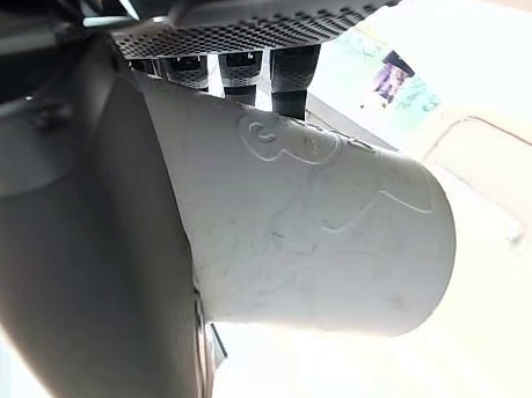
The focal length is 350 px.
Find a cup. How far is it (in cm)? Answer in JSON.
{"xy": [315, 229], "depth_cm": 7.7}
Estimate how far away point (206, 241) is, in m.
0.07
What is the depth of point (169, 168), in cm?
7.2
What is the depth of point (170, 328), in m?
0.06
